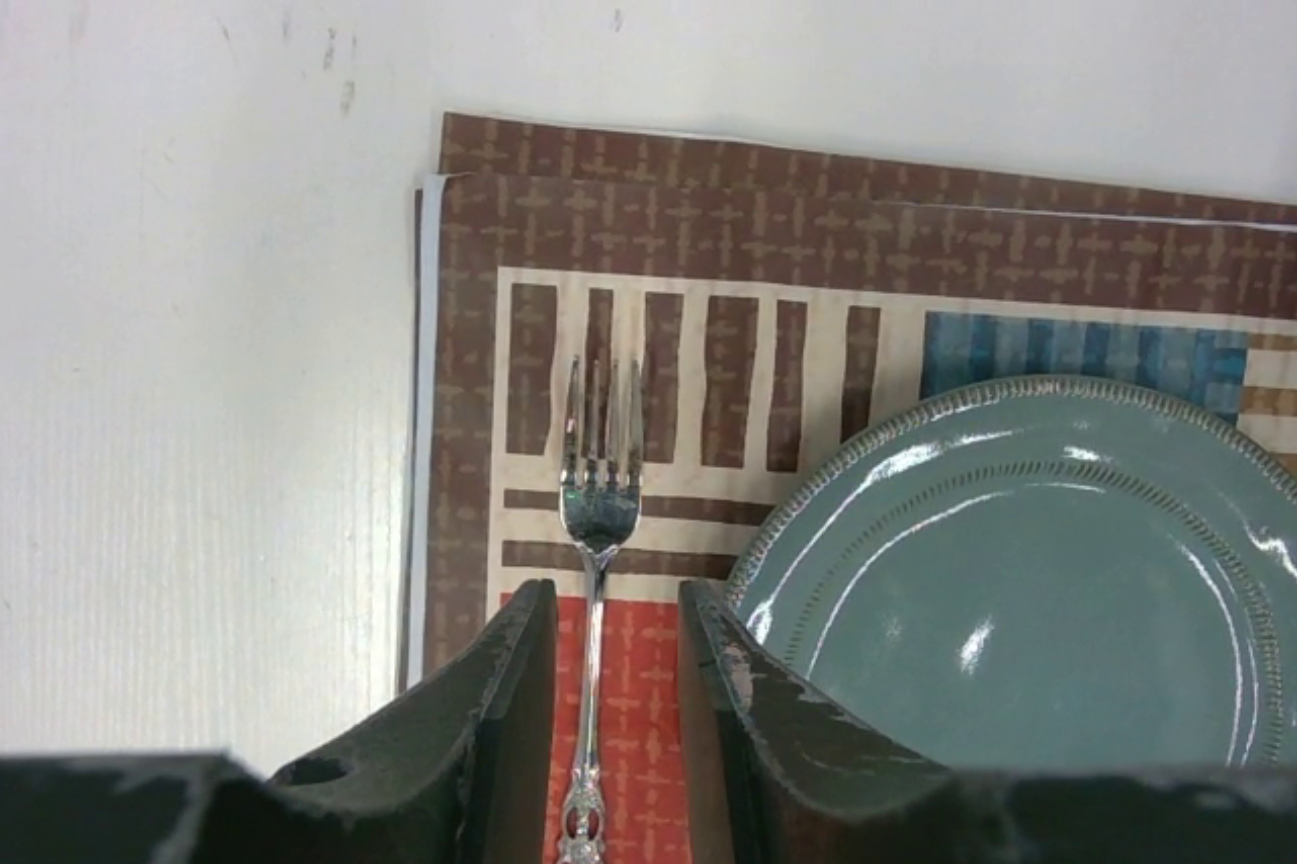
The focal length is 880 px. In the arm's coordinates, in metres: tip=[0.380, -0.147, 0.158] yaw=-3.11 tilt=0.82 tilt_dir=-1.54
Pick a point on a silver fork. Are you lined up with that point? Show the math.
Silver fork: pixel (591, 668)
Where the gripper would land if lowered vertically: (615, 517)
Gap right in the image ≈ -0.009 m
Gap up in the image ≈ -0.051 m
Image right, in the arm's axes = (cos(yaw), sin(yaw)) = (cos(-3.11), sin(-3.11)) = (-1.000, -0.032)
Image up, in the arm's axes = (-sin(yaw), cos(yaw)) = (0.032, -1.000)
Move = gap right · image right + gap up · image up = -0.009 · (-1.000, -0.032) + (-0.051) · (0.032, -1.000) = (0.007, 0.051) m
Goal = tip + move = (0.380, -0.147) + (0.007, 0.051) = (0.387, -0.096) m
Distance to move = √(0.007² + 0.051²) = 0.051 m
Lined up (within 0.02 m)? 0.051 ≥ 0.02, so no
